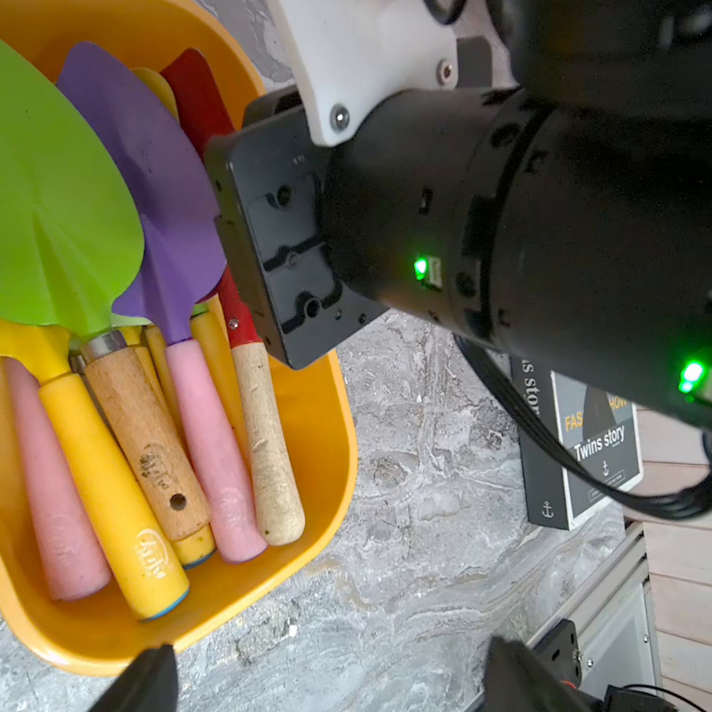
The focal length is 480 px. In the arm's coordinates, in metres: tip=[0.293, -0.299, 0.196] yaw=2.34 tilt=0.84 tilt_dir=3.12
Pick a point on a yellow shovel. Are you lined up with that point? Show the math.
Yellow shovel: at (101, 483)
Going straight down, the gripper lands at: (132, 543)
Gap right in the image ≈ -0.012 m
Gap up in the image ≈ 0.023 m
Image right, in the arm's axes = (cos(yaw), sin(yaw)) = (cos(2.34), sin(2.34)) = (-0.696, 0.718)
Image up, in the arm's axes = (-sin(yaw), cos(yaw)) = (-0.718, -0.696)
Move = gap right × image right + gap up × image up = -0.012 × (-0.696, 0.718) + 0.023 × (-0.718, -0.696) = (-0.008, -0.025) m
Goal = tip + move = (0.293, -0.299) + (-0.008, -0.025) = (0.285, -0.324) m
Distance to move = √((-0.008)² + (-0.025)²) = 0.026 m
Lined up (within 0.02 m)? 0.026 ≥ 0.02, so no
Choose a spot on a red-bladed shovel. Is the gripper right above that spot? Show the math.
Red-bladed shovel: at (266, 433)
Going straight down, the gripper lands at: (132, 543)
Gap right in the image ≈ 0.055 m
Gap up in the image ≈ 0.041 m
Image right, in the arm's axes = (cos(yaw), sin(yaw)) = (cos(2.34), sin(2.34)) = (-0.696, 0.718)
Image up, in the arm's axes = (-sin(yaw), cos(yaw)) = (-0.718, -0.696)
Move = gap right × image right + gap up × image up = 0.055 × (-0.696, 0.718) + 0.041 × (-0.718, -0.696) = (-0.068, 0.011) m
Goal = tip + move = (0.293, -0.299) + (-0.068, 0.011) = (0.225, -0.288) m
Distance to move = √((-0.068)² + 0.011²) = 0.069 m
Lined up (within 0.02 m)? 0.069 ≥ 0.02, so no
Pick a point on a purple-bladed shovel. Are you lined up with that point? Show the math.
Purple-bladed shovel: at (162, 192)
Going straight down, the gripper lands at: (132, 543)
Gap right in the image ≈ 0.004 m
Gap up in the image ≈ 0.134 m
Image right, in the arm's axes = (cos(yaw), sin(yaw)) = (cos(2.34), sin(2.34)) = (-0.696, 0.718)
Image up, in the arm's axes = (-sin(yaw), cos(yaw)) = (-0.718, -0.696)
Move = gap right × image right + gap up × image up = 0.004 × (-0.696, 0.718) + 0.134 × (-0.718, -0.696) = (-0.099, -0.090) m
Goal = tip + move = (0.293, -0.299) + (-0.099, -0.090) = (0.194, -0.389) m
Distance to move = √((-0.099)² + (-0.090)²) = 0.134 m
Lined up (within 0.02 m)? 0.134 ≥ 0.02, so no
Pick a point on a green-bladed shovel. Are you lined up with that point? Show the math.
Green-bladed shovel: at (19, 178)
Going straight down, the gripper lands at: (132, 543)
Gap right in the image ≈ -0.046 m
Gap up in the image ≈ 0.125 m
Image right, in the arm's axes = (cos(yaw), sin(yaw)) = (cos(2.34), sin(2.34)) = (-0.696, 0.718)
Image up, in the arm's axes = (-sin(yaw), cos(yaw)) = (-0.718, -0.696)
Move = gap right × image right + gap up × image up = -0.046 × (-0.696, 0.718) + 0.125 × (-0.718, -0.696) = (-0.058, -0.120) m
Goal = tip + move = (0.293, -0.299) + (-0.058, -0.120) = (0.235, -0.419) m
Distance to move = √((-0.058)² + (-0.120)²) = 0.133 m
Lined up (within 0.02 m)? 0.133 ≥ 0.02, so no
